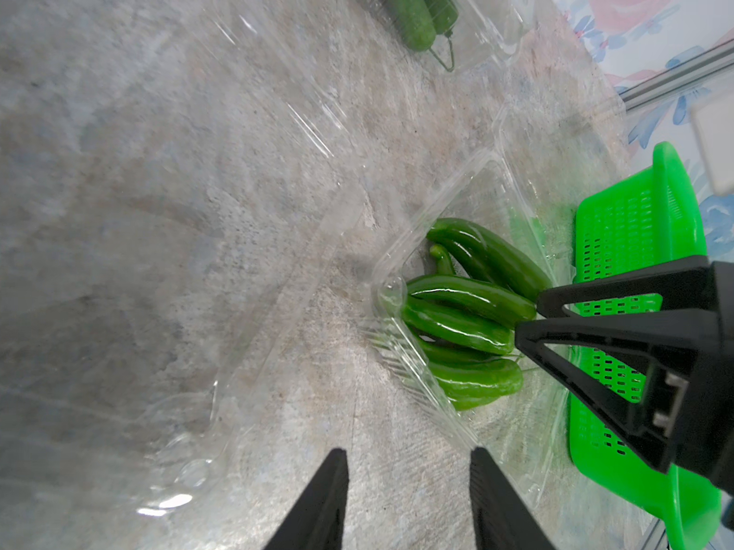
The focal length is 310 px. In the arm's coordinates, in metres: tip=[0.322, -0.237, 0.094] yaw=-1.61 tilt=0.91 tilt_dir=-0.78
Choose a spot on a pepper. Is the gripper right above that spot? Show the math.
Pepper: pixel (486, 299)
Spot straight below the gripper: (305, 410)
Gap right in the picture ≈ 0.090 m
Gap up in the picture ≈ 0.054 m
Picture right, in the arm's axes = (cos(yaw), sin(yaw)) = (cos(-1.61), sin(-1.61)) = (-0.039, -0.999)
Picture up, in the arm's axes = (-sin(yaw), cos(yaw)) = (0.999, -0.039)
Move = gap right × picture right + gap up × picture up = 0.090 × (-0.039, -0.999) + 0.054 × (0.999, -0.039) = (0.050, -0.092) m
Goal = tip + move = (0.322, -0.237) + (0.050, -0.092) = (0.372, -0.329) m
Length of the move = √(0.050² + (-0.092)²) = 0.105 m
Lined up (within 0.02 m)? 0.105 ≥ 0.02, so no
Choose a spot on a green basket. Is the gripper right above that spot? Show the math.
Green basket: pixel (637, 226)
Spot straight below the gripper: (305, 410)
Gap right in the picture ≈ 0.306 m
Gap up in the picture ≈ 0.135 m
Picture right, in the arm's axes = (cos(yaw), sin(yaw)) = (cos(-1.61), sin(-1.61)) = (-0.039, -0.999)
Picture up, in the arm's axes = (-sin(yaw), cos(yaw)) = (0.999, -0.039)
Move = gap right × picture right + gap up × picture up = 0.306 × (-0.039, -0.999) + 0.135 × (0.999, -0.039) = (0.123, -0.311) m
Goal = tip + move = (0.322, -0.237) + (0.123, -0.311) = (0.445, -0.548) m
Length of the move = √(0.123² + (-0.311)²) = 0.334 m
Lined up (within 0.02 m)? 0.334 ≥ 0.02, so no
